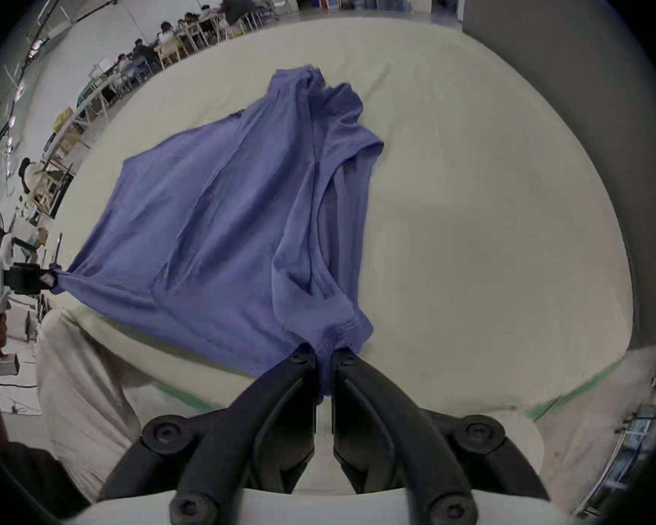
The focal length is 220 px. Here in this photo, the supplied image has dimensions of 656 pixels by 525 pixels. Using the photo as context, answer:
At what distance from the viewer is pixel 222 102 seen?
0.341 m

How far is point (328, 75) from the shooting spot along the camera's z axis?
32.4 centimetres

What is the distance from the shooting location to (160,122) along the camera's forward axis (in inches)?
14.84

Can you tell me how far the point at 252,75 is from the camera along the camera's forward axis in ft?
1.220

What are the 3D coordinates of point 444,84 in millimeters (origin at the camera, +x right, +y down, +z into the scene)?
(238, -355, 292)

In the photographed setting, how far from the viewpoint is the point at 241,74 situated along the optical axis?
1.271 feet

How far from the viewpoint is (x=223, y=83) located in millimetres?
386

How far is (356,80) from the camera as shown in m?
0.308

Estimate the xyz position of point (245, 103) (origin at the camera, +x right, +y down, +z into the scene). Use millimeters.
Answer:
(-159, -309, 323)

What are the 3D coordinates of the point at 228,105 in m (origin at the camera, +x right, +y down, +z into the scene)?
(-0.202, -0.322, 0.332)

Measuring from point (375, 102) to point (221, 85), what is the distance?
406mm

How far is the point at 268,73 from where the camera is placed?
363mm

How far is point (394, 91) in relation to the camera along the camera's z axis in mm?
290

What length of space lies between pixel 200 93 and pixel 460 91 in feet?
2.055
